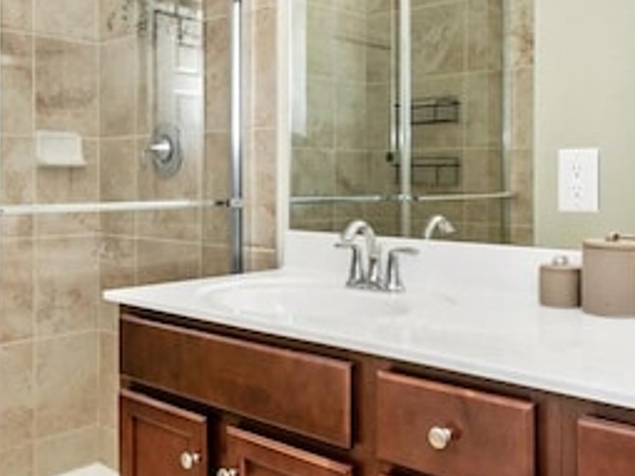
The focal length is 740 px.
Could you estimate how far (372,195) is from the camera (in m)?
1.88

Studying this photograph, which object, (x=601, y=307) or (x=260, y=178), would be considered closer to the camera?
(x=601, y=307)

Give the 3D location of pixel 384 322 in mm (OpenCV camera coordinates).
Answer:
(114, 142, 1280)

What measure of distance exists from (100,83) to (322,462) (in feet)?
5.25

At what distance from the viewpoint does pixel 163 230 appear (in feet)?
7.11

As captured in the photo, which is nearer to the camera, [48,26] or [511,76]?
[511,76]

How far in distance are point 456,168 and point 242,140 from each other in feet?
2.22

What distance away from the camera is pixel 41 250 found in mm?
2286

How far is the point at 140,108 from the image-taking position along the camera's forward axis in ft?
7.49

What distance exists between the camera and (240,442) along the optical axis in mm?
1339

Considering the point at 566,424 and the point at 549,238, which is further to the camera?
the point at 549,238

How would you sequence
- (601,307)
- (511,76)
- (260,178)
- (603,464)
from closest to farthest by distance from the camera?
(603,464) → (601,307) → (511,76) → (260,178)

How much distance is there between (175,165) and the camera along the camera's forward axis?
2188mm

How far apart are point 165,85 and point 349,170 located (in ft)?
2.28

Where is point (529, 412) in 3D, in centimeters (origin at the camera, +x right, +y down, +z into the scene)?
(26, 22, 95)

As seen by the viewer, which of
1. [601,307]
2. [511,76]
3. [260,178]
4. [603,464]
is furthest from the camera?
[260,178]

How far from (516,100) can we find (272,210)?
29.5 inches

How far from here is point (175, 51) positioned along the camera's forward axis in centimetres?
221

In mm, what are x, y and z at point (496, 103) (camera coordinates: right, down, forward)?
(399, -303, 1653)

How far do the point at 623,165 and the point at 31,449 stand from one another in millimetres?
1873

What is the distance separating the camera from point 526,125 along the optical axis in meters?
1.60

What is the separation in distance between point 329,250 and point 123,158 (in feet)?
2.55

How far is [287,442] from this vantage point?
127cm
